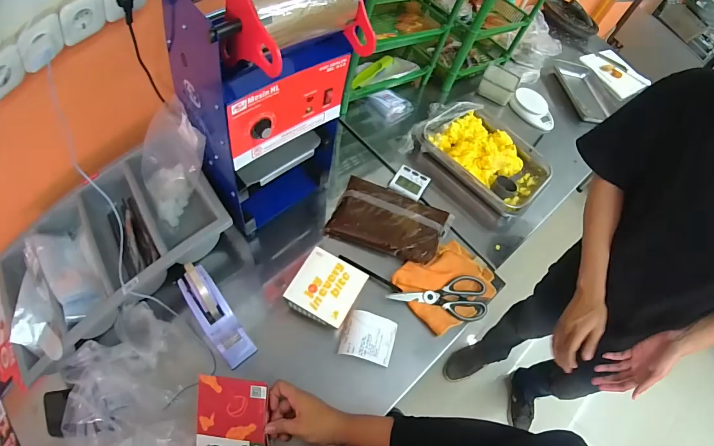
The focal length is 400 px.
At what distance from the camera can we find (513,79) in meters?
1.05

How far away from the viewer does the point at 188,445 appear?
489 millimetres

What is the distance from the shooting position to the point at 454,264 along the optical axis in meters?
0.74

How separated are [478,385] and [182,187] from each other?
1298mm

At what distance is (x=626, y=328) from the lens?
0.60 meters

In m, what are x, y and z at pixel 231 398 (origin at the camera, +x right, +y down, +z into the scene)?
(-0.200, 0.247, 0.528)

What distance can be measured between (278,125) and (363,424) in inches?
17.03

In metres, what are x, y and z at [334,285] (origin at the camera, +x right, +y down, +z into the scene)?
(-0.039, 0.102, 0.654)

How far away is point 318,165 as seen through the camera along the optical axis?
75.7 centimetres

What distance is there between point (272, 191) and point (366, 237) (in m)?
0.20

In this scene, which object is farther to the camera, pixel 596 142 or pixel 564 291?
pixel 564 291

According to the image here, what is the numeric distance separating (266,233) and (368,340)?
0.31 metres

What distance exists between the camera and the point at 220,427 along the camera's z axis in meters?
0.50

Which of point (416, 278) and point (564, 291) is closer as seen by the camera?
point (416, 278)

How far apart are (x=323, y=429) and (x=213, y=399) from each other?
0.17m

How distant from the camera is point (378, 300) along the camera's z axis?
2.303 feet

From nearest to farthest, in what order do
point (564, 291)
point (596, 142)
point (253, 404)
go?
point (253, 404), point (596, 142), point (564, 291)

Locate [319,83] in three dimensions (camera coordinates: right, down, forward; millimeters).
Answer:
(-62, -200, 548)

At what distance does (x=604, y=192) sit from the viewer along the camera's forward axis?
0.67 meters

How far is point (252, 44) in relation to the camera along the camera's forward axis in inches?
15.15

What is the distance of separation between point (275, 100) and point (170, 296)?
0.41 meters

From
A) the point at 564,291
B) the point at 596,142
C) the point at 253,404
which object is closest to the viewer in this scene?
the point at 253,404
